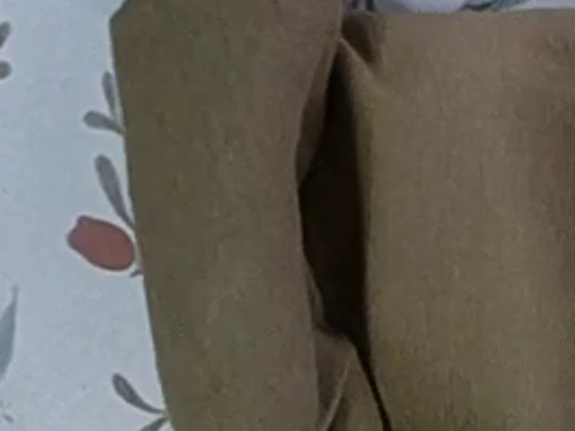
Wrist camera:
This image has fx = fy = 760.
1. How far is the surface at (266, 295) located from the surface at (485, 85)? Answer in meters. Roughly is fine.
0.04m
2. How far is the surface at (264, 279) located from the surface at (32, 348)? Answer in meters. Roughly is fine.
0.05m
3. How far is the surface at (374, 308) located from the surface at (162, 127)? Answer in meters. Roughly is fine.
0.04m
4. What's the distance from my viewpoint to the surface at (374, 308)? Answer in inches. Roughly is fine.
4in
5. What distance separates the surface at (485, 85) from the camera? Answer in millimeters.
97mm
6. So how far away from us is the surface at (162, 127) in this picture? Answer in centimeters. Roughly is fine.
8cm
